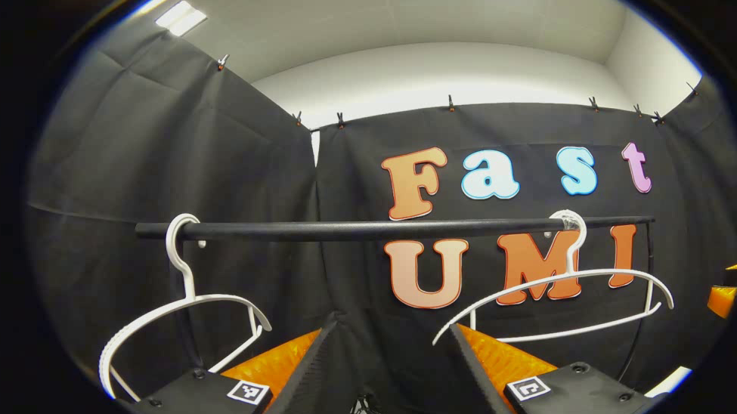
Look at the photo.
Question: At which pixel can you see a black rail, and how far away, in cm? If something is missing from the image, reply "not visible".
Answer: (x=373, y=230), 22 centimeters

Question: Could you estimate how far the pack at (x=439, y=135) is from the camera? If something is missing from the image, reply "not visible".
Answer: not visible

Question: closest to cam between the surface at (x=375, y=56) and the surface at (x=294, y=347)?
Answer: the surface at (x=294, y=347)

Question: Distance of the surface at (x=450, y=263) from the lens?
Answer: 82 centimeters

